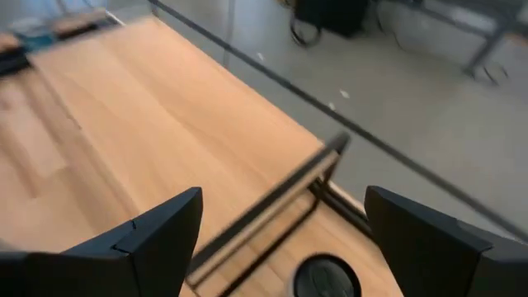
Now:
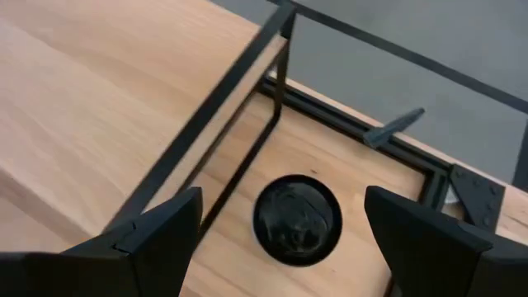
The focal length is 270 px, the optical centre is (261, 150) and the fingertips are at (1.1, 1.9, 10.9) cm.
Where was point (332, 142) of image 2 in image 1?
[354, 240]
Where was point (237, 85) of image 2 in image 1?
[299, 179]
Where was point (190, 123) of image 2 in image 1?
[264, 199]
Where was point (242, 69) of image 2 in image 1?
[305, 169]
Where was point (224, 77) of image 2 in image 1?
[294, 173]
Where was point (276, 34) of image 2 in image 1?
[333, 150]
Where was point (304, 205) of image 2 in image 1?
[333, 279]
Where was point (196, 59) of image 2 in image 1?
[273, 154]
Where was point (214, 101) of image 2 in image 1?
[283, 187]
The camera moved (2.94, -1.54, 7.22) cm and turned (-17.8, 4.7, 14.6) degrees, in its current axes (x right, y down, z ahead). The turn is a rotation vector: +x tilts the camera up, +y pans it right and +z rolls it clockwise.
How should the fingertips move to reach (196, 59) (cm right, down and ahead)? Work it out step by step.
Match in image 1: (273, 154)
Lens distortion: small
With the camera's turn undone = (273, 154) rotated by (17.8, -4.7, -14.6) degrees = (241, 68)
Shift in x = 241 − 196 = 45 px
Pixels from centre = 241 − 261 = -20 px
Depth = (focal length × move right − pixels from centre × move ahead) ÷ shift = (270 × 2.94 − (-20) × 7.22) ÷ 45 = (793.8 − (-144.4)) ÷ 45 = 938.2 ÷ 45 = 20.8 cm
Right of the camera = (x − centre x) × depth ÷ focal length = (196 − 261) × 20.8 ÷ 270 = -5.0 cm
Down from the camera = (y − centre y) × depth ÷ focal length = (59 − 150) × 20.8 ÷ 270 = -7.0 cm
Offset = (right, down, depth) − fingertips = (-5.0, -7.0, 20.8) − (1.1, 1.9, 10.9) = (-6.1, -8.9, 9.9) cm
Would closing now pinch that exact spot? no
